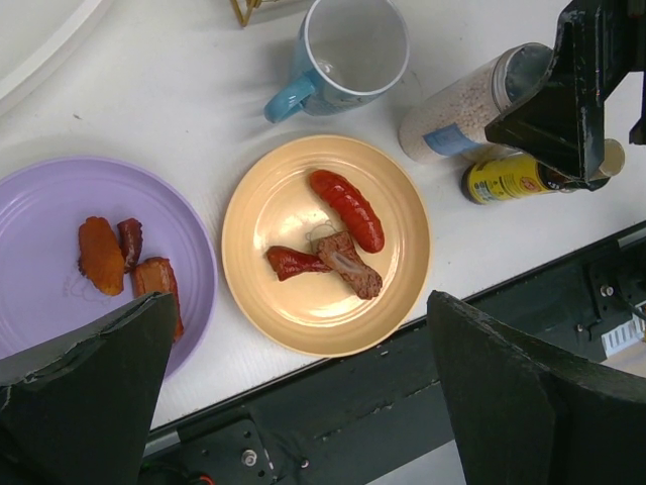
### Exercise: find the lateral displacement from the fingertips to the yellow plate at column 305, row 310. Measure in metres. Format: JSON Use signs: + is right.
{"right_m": 0.002}

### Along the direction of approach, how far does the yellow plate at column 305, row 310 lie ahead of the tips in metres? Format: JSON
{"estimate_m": 0.133}

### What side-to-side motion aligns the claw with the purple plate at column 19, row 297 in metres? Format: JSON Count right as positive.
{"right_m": -0.225}

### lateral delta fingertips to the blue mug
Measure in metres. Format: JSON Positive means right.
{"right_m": 0.042}

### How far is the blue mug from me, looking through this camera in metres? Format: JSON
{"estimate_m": 0.374}

